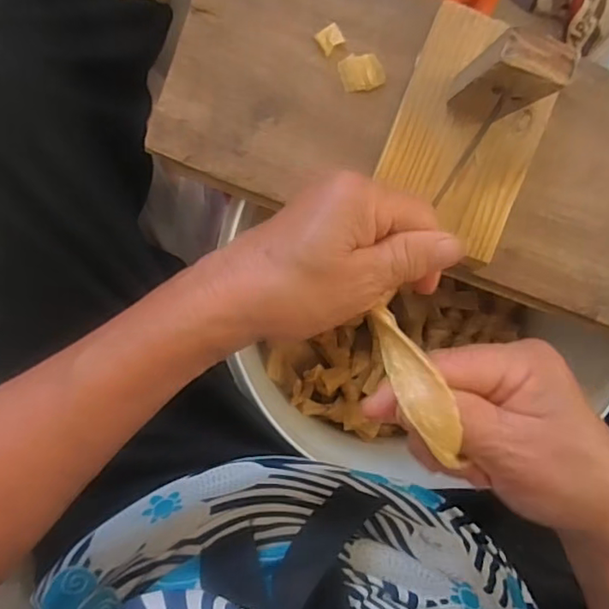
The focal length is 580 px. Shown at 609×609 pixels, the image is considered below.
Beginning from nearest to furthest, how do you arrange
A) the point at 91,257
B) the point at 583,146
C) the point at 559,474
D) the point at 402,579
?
the point at 559,474 → the point at 402,579 → the point at 91,257 → the point at 583,146

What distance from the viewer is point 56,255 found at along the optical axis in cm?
34.2

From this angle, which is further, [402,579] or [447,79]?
[447,79]

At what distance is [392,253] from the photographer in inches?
10.17

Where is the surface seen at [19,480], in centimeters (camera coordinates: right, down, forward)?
(-12.3, 7.7, 24.8)

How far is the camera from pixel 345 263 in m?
0.25

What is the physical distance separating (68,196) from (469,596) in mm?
327

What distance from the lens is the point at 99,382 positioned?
247 millimetres

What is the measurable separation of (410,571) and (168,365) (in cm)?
17.8

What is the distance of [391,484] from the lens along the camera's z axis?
384mm

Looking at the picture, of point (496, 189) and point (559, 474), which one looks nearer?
point (559, 474)

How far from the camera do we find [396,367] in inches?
9.85

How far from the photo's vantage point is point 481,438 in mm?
234

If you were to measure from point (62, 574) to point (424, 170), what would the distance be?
34.0 centimetres

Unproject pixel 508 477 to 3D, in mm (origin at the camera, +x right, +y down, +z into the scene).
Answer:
(85, 72, 235)

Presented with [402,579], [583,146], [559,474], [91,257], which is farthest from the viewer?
[583,146]

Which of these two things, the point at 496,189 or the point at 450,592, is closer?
the point at 450,592

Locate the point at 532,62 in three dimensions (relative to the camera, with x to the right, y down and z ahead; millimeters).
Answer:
(101, -106, 260)

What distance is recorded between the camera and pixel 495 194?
36.6 cm

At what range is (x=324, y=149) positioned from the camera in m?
0.38

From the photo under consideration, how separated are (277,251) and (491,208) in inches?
6.99

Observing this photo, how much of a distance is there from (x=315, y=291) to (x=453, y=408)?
75mm

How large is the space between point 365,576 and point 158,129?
0.948ft
